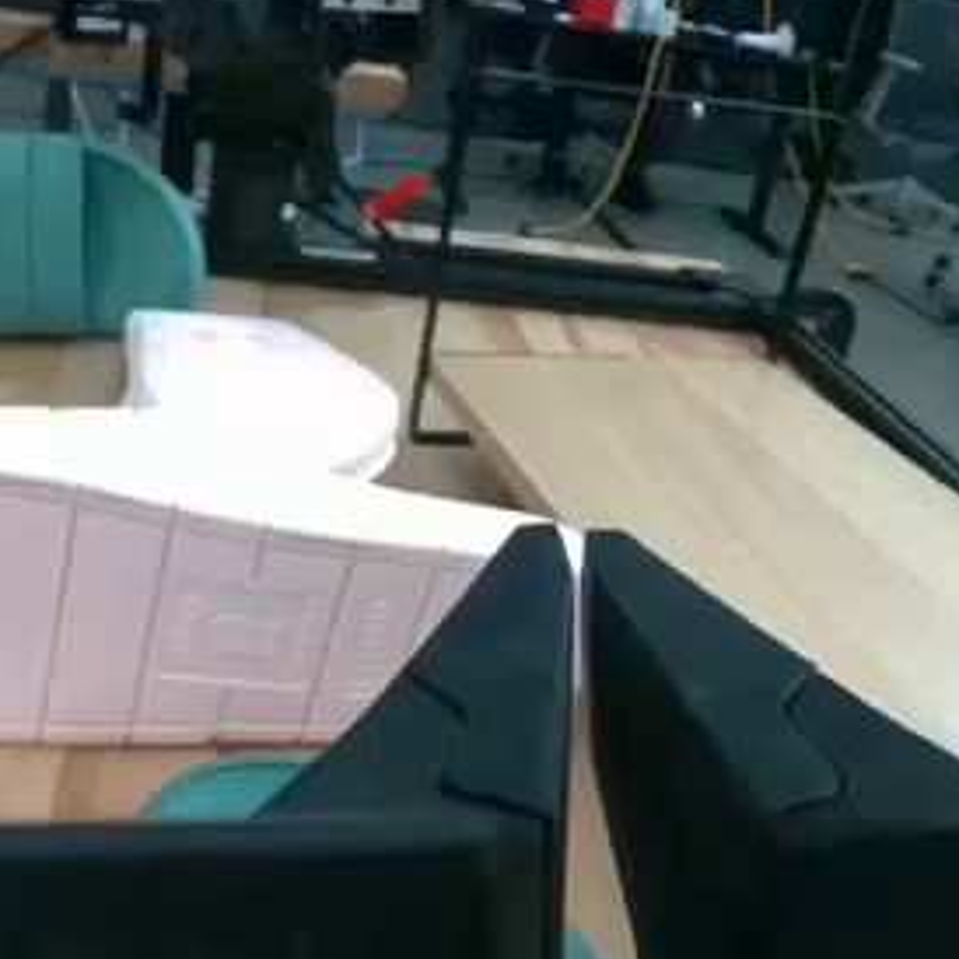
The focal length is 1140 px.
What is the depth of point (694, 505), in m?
0.441
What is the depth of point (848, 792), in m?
0.060
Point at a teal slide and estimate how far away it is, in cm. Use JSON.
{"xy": [12, 232], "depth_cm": 56.3}
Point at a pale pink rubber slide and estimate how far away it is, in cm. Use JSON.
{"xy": [82, 579], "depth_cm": 30.1}
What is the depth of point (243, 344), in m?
0.480
